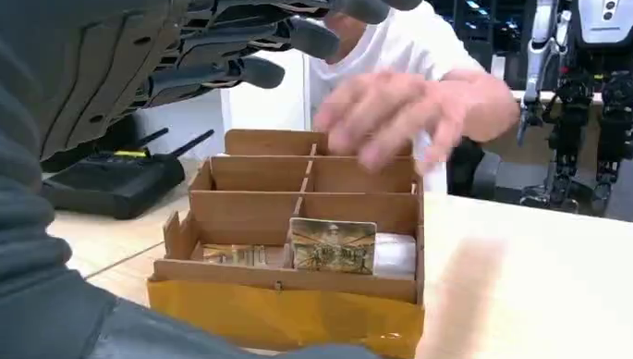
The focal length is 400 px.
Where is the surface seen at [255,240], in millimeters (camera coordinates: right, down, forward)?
(-55, 55, 362)

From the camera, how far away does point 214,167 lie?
393 millimetres

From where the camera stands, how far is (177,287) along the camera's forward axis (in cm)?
28.2

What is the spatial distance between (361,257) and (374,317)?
41 millimetres

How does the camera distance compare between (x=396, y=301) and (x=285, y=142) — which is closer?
(x=396, y=301)

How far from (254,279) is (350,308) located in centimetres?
6.7

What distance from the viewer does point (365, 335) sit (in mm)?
267

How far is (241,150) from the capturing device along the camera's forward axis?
1.347ft

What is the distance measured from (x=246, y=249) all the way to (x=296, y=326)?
10.9 centimetres

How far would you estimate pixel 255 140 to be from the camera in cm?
40.4

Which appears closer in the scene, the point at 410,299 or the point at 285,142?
the point at 410,299

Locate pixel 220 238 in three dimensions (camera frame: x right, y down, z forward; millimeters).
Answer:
(-88, 54, 368)

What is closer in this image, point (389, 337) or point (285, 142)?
point (389, 337)

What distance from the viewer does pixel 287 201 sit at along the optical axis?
1.123ft

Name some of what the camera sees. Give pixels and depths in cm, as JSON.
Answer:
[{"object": "gold-patterned card", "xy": [334, 245], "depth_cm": 27.7}]

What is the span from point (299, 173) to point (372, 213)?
76 millimetres

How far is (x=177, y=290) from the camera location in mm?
282

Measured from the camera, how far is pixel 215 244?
1.218 feet
